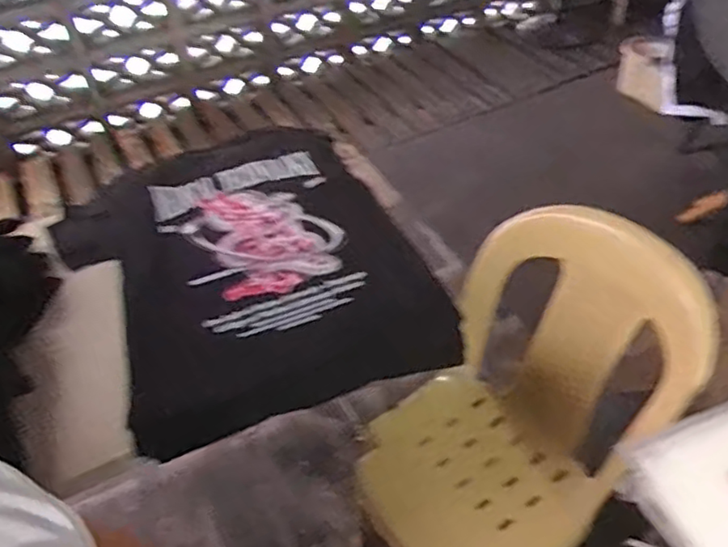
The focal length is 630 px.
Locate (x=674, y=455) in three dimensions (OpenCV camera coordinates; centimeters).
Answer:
(40.8, 24.0, 82.5)

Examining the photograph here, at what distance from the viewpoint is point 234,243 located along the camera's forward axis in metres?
1.195

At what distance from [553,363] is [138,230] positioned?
87.8 centimetres

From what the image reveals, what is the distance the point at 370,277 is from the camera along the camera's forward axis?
1102 millimetres

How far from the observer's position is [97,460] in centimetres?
88.2

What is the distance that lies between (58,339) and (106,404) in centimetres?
18.5

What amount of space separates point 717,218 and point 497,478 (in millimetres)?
1636

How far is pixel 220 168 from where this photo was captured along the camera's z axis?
53.93 inches

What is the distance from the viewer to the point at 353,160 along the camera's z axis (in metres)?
2.950

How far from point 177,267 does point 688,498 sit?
894 millimetres

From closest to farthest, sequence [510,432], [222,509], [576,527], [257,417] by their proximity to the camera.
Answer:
[257,417] < [576,527] < [510,432] < [222,509]

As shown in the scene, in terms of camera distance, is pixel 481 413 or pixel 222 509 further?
pixel 222 509

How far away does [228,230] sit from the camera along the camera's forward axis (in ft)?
4.022

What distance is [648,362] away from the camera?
1097 mm

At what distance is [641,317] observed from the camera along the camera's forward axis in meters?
1.101

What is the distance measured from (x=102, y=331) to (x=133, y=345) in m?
0.085

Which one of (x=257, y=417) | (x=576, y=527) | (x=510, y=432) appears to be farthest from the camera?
(x=510, y=432)

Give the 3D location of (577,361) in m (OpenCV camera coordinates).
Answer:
(0.411, 0.169, 1.211)

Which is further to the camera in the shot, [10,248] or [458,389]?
[458,389]

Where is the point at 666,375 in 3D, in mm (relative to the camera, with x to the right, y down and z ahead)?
(502, 168, 1041)

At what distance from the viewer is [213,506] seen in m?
1.709

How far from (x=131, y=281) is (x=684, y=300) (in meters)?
0.992

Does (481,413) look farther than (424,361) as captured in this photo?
Yes
